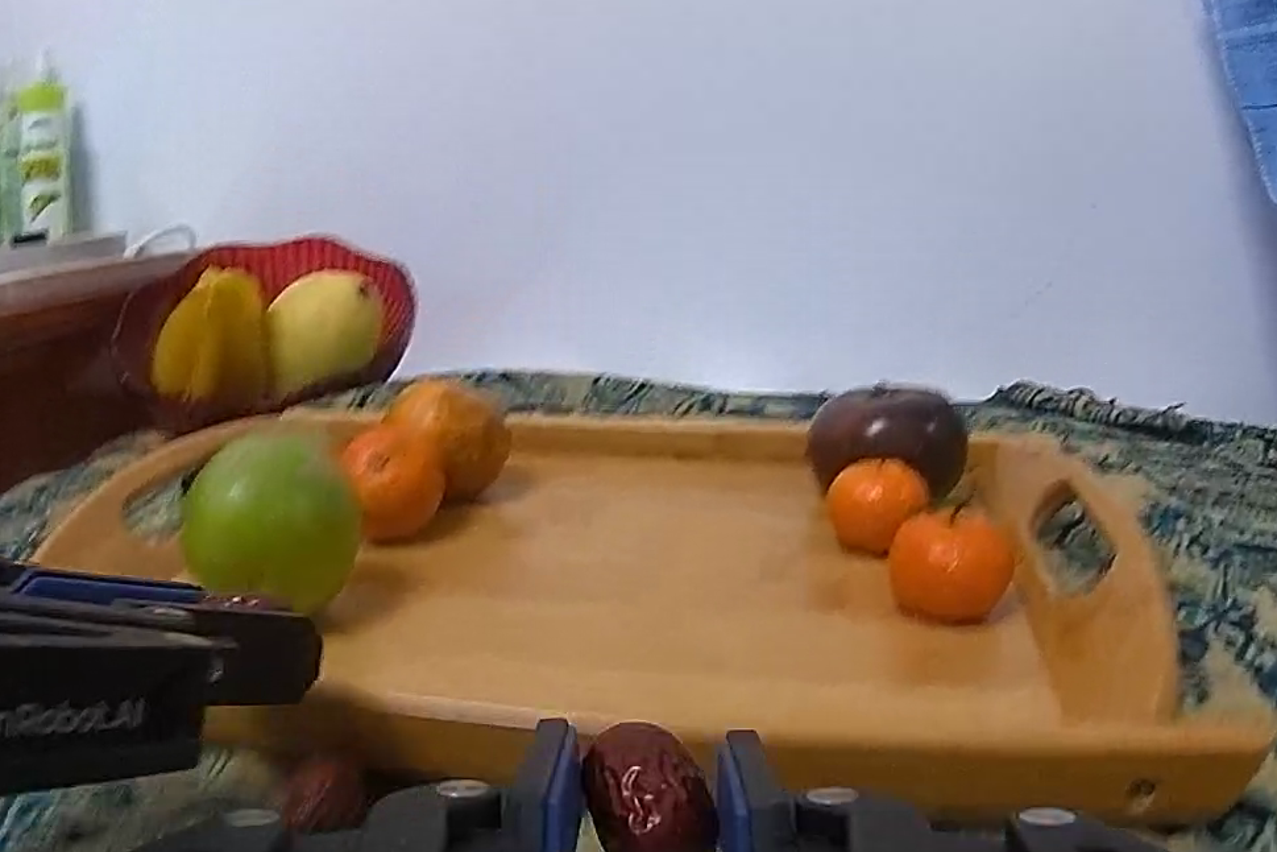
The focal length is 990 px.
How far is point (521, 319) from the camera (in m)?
0.835
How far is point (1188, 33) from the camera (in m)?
0.661
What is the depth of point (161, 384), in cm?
58.0
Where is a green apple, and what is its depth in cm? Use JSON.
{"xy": [269, 521], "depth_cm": 27.4}
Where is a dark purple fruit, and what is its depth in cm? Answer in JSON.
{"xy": [913, 426], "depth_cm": 37.0}
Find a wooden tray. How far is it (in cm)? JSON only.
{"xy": [643, 569], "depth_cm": 34.0}
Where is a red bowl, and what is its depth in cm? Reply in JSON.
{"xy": [137, 319], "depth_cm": 63.2}
